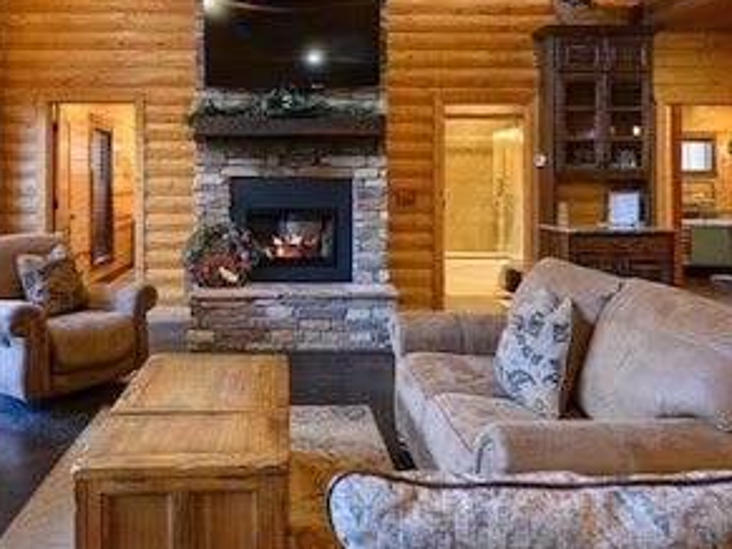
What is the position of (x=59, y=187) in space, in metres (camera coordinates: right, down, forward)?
(-3.00, -0.85, 6.57)

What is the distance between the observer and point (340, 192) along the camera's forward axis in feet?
18.9

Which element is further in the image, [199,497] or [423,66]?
[423,66]

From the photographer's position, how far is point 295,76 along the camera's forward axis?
554 cm

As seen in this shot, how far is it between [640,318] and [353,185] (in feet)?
11.6

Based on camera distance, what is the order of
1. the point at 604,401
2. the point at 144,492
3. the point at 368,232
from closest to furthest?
the point at 144,492 → the point at 604,401 → the point at 368,232

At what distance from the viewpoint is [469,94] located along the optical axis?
637cm

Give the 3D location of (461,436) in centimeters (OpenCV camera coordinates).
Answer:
(29, 50, 238)

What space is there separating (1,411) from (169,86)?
363 centimetres

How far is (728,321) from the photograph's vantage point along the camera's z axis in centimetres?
220

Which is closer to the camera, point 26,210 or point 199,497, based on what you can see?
point 199,497

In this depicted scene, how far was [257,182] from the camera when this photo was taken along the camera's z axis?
5687 mm

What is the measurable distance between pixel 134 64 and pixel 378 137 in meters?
2.58

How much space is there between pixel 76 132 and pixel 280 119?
2.95 meters

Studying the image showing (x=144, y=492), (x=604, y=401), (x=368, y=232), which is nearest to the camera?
(x=144, y=492)

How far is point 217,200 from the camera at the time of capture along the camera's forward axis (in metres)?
5.66

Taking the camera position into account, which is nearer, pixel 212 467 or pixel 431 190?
pixel 212 467

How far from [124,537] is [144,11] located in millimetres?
5539

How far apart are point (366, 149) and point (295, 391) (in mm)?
2204

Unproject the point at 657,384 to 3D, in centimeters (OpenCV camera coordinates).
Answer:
(85, 31, 227)

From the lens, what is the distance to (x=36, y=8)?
6.23 metres

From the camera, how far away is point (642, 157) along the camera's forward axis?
6.00 metres

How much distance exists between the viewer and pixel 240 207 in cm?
570
